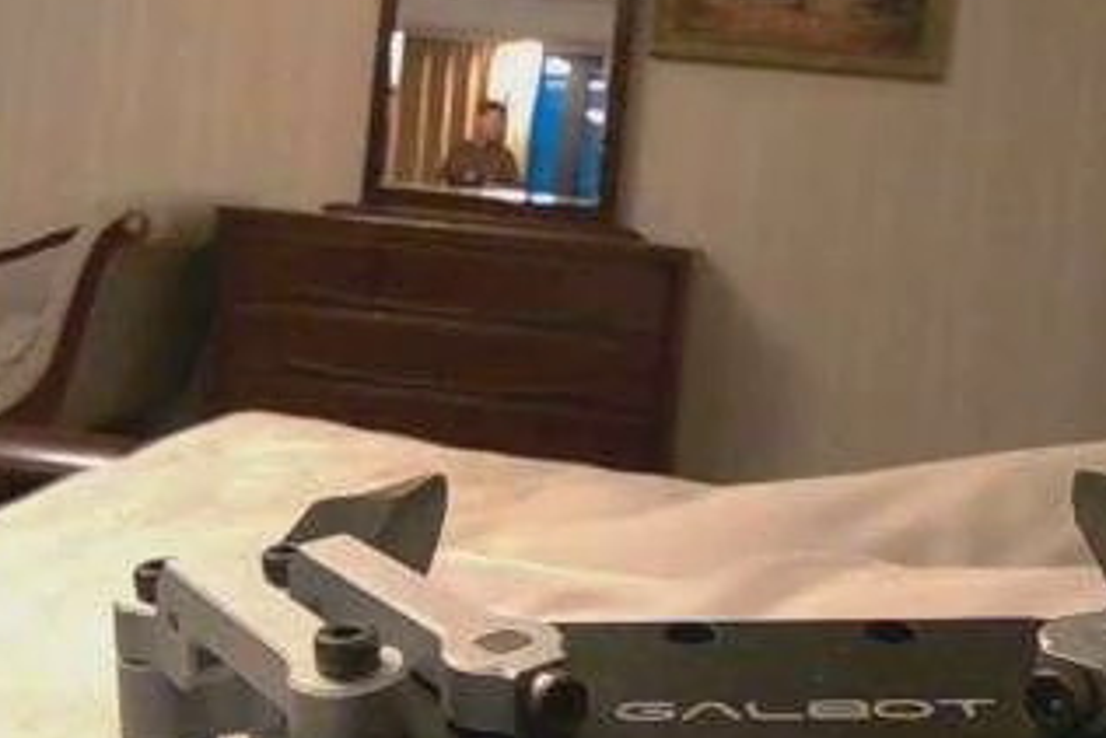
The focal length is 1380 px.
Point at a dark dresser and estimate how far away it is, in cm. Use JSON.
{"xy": [477, 334], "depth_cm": 322.3}
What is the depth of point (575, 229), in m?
3.577
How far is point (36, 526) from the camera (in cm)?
128.1
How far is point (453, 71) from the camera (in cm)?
367.3
